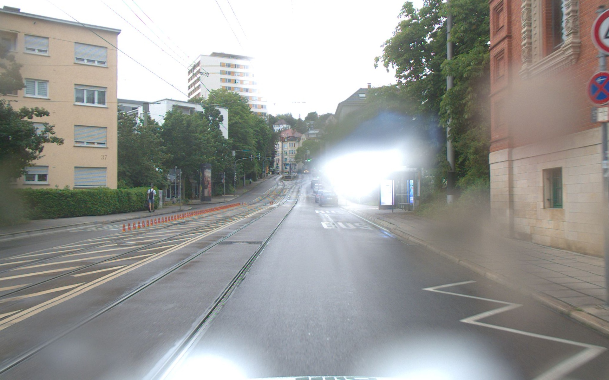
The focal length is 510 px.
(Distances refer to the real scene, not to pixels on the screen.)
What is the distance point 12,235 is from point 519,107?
17682mm

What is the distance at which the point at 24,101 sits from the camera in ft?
111

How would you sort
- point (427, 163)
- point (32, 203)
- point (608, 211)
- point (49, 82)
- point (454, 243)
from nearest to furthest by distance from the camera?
point (608, 211) < point (454, 243) < point (427, 163) < point (32, 203) < point (49, 82)

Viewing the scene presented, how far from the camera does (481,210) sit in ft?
62.4

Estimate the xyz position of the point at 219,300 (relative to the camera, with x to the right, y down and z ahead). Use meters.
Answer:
(-1.24, 1.50, 7.06)

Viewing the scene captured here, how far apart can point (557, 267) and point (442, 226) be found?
10057mm

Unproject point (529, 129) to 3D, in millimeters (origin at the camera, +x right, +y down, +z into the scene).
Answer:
(6180, -1551, 14398)

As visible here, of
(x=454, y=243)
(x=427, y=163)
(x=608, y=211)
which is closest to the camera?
(x=608, y=211)

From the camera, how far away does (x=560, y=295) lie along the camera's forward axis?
730cm

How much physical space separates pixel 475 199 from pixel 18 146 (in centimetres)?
1876

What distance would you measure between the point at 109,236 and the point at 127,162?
27751 mm

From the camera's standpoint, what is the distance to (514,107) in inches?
605

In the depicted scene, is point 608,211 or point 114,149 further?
point 114,149

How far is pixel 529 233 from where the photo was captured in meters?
14.4

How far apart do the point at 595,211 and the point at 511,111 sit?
16.7ft

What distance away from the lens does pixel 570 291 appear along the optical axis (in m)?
7.52

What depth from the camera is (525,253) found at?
1196 cm

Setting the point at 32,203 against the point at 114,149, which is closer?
the point at 32,203

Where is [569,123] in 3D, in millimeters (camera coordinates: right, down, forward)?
(6154, -1421, 12114)

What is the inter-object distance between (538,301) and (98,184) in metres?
34.3

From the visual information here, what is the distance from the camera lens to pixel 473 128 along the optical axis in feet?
74.5

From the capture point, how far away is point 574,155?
11925mm

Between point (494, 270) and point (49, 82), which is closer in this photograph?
point (494, 270)
